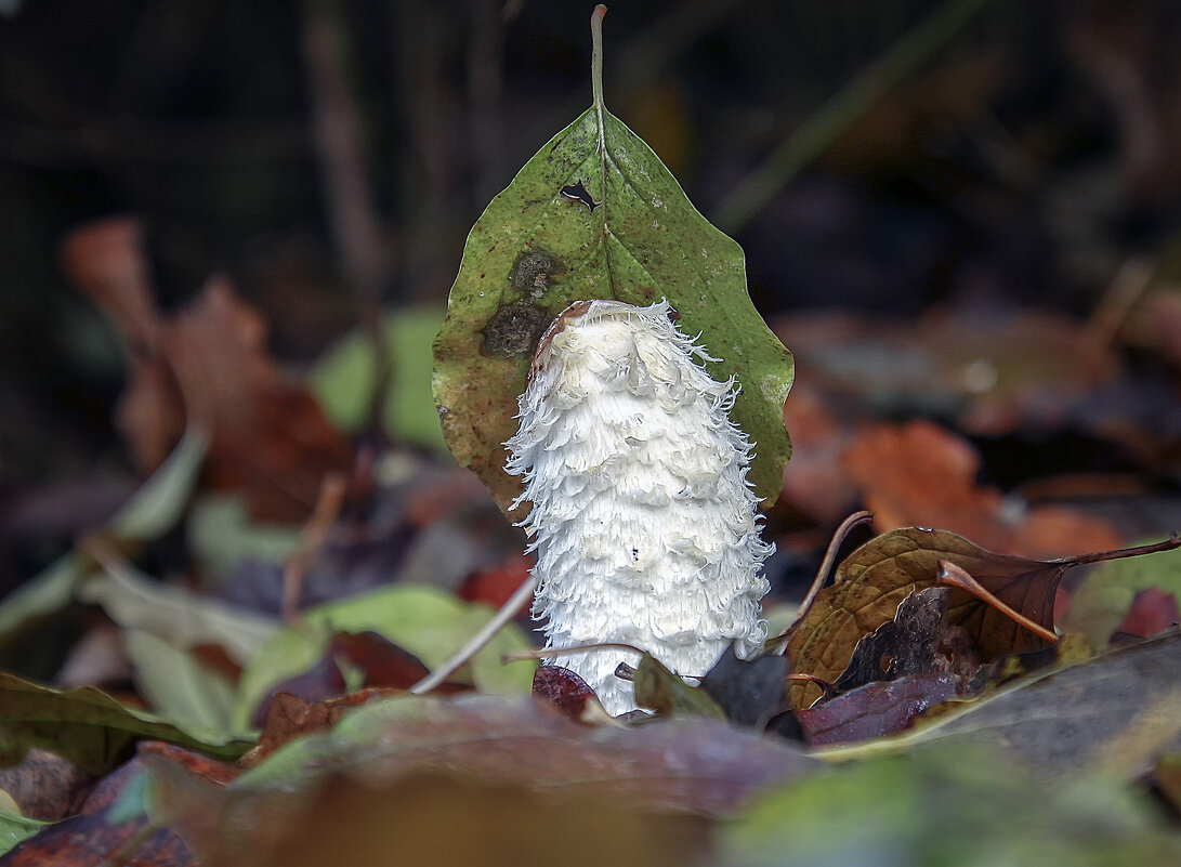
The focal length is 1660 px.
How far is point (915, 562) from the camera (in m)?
0.260
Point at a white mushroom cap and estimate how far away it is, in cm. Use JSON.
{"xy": [637, 496], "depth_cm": 25.2}
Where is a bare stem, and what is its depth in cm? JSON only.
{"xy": [826, 567], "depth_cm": 25.9}
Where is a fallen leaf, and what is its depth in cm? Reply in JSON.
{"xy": [402, 628], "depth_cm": 33.6}
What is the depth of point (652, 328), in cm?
25.3
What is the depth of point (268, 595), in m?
0.410
